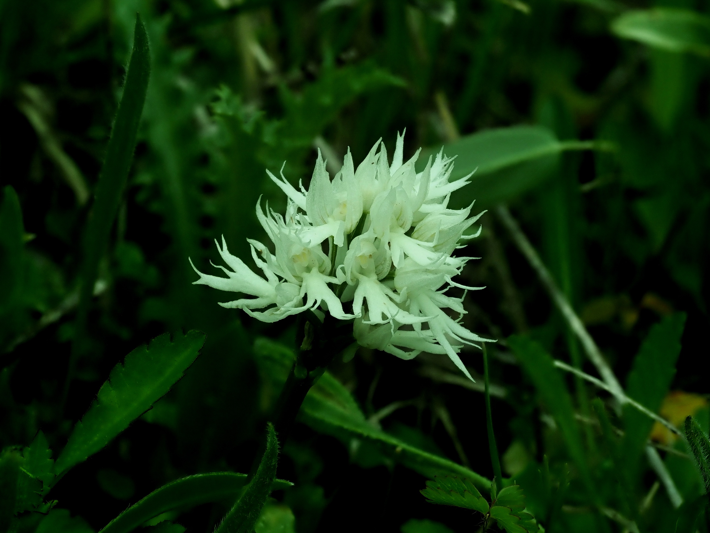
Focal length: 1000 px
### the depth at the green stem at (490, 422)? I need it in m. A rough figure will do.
0.14 m

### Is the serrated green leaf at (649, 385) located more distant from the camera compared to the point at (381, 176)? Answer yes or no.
Yes

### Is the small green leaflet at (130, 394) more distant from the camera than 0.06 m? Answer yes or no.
Yes

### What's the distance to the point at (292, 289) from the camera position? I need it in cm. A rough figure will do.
13 cm

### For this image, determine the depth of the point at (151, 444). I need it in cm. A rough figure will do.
17 cm

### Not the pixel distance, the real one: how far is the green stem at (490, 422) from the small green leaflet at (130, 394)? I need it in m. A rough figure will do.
0.05 m

